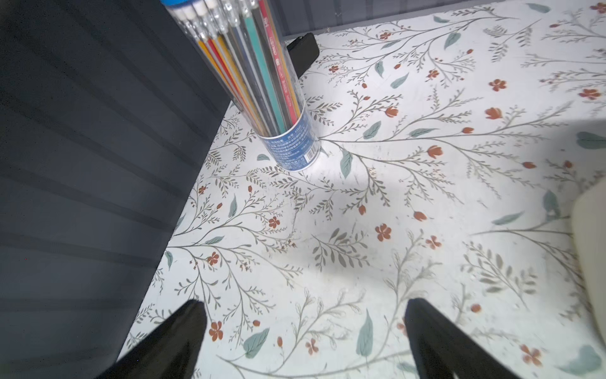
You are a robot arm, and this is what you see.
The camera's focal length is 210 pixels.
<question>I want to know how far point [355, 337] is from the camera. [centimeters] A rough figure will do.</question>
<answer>Looks like 19 centimeters.</answer>
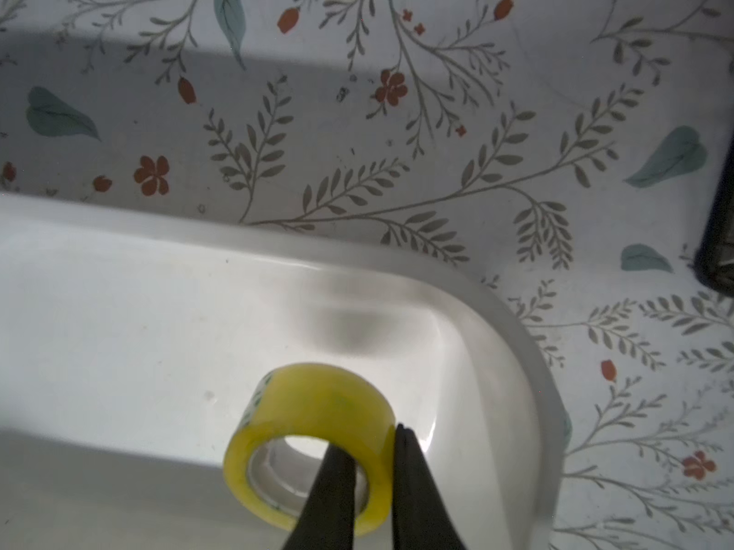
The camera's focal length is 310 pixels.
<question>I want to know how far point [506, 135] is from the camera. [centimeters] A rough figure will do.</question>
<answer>Looks like 12 centimeters.</answer>
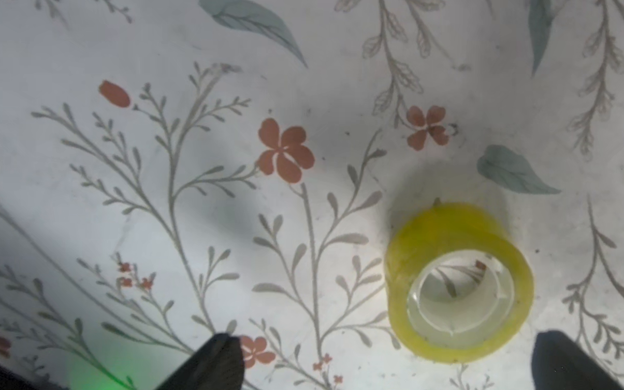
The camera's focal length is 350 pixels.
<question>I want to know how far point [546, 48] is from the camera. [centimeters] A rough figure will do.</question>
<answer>Looks like 9 centimeters.</answer>
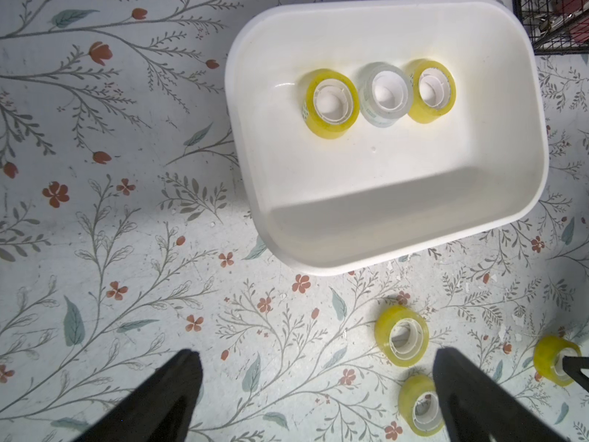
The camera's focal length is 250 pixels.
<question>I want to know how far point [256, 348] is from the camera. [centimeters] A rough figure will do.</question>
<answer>Looks like 22 centimeters.</answer>
